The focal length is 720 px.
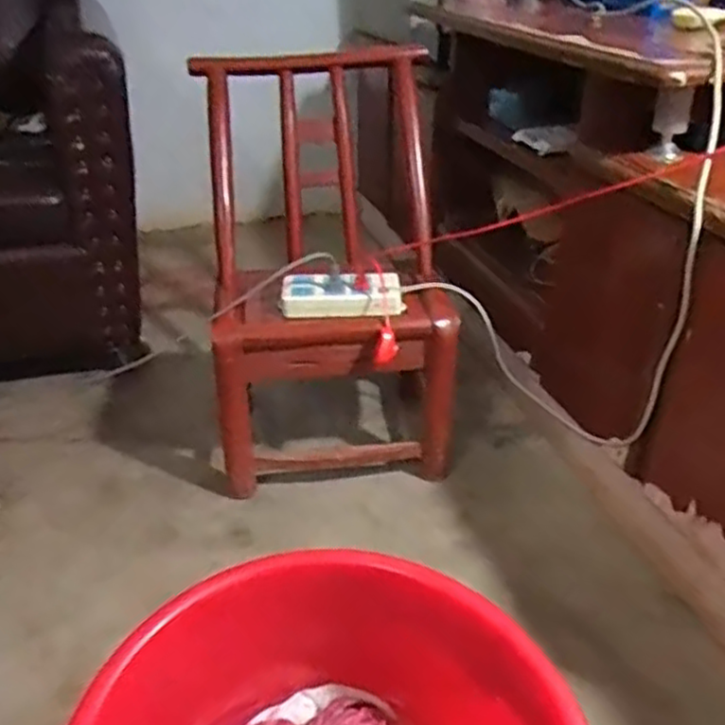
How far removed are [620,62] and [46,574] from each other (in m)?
1.031

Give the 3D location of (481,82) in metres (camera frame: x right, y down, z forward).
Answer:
(0.243, -0.571, 1.478)

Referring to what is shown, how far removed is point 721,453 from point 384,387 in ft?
2.358

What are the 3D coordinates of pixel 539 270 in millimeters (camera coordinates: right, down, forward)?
(344, -180, 1411)

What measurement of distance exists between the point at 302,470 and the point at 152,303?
66.0cm

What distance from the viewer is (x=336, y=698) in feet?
2.228

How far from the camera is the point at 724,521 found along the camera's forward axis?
896 mm

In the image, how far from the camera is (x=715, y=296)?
0.855 m

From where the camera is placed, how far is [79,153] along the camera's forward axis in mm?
1250

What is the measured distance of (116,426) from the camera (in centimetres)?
149.1

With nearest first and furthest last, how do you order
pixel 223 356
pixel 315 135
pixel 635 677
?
pixel 635 677 → pixel 223 356 → pixel 315 135

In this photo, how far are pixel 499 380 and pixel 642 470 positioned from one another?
0.486m

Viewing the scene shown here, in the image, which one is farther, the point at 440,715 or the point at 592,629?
the point at 592,629

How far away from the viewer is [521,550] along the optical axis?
111.6 cm

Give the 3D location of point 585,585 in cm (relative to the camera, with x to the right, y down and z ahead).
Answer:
(32.3, 32.3, 104.8)

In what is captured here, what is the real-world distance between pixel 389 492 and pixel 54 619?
537 millimetres

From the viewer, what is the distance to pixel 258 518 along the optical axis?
3.858ft

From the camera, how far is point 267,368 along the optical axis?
110.7 centimetres

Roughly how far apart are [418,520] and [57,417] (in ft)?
2.287

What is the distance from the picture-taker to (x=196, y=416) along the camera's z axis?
61.34 inches

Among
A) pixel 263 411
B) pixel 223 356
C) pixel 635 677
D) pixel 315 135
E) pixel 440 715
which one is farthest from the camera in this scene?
pixel 263 411

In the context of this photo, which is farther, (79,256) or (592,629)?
(79,256)

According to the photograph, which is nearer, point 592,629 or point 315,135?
point 592,629
